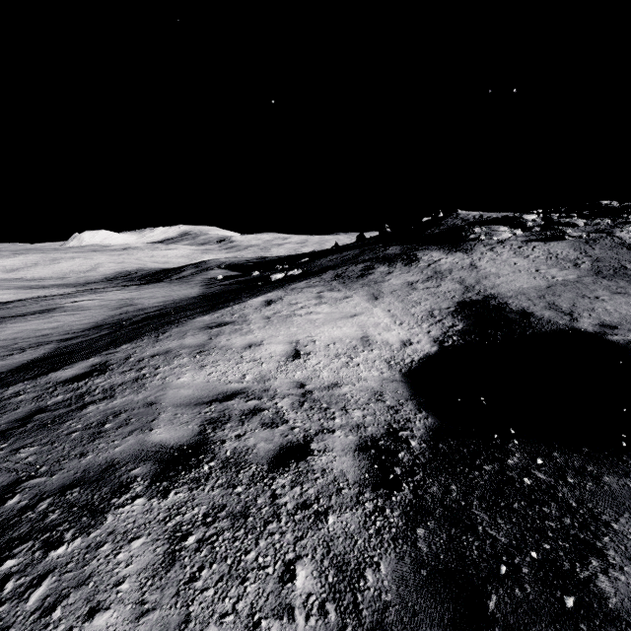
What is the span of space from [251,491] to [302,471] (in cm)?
57

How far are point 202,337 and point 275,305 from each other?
3.56 m

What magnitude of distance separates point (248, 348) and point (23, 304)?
57.2ft

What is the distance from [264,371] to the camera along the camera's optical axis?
6336 millimetres

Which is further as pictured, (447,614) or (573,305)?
(573,305)

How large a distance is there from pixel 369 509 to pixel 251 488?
1.09 metres

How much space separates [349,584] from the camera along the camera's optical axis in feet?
6.86

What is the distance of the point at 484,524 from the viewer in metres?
2.56

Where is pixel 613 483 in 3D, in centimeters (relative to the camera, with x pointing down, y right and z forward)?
(154, 273, 289)

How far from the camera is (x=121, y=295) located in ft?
65.9

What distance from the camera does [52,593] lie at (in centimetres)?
194

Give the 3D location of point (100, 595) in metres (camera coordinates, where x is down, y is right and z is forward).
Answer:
(1.69, -1.30, 1.91)

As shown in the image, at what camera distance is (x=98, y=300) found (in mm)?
18172

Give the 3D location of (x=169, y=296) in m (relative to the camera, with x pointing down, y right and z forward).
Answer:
(-1.16, -8.85, 19.06)

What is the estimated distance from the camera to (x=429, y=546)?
2.39 metres

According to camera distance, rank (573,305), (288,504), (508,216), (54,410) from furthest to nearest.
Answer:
(508,216) > (573,305) > (54,410) > (288,504)

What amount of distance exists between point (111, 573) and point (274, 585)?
41.7 inches

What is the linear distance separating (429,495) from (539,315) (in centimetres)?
877

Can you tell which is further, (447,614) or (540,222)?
(540,222)

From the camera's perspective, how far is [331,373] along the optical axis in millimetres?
6652

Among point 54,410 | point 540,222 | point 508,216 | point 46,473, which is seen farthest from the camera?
point 508,216

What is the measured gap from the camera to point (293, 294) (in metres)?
12.4

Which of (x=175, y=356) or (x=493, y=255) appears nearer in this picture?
(x=175, y=356)
